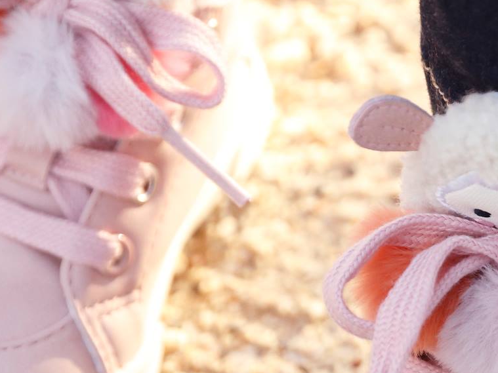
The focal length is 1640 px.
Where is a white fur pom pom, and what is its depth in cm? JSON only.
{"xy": [37, 85], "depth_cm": 37.2}
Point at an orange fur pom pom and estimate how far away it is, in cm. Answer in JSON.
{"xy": [391, 273], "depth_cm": 34.8}
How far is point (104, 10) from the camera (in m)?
0.365
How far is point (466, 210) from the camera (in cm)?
33.8
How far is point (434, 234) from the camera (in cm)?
34.1
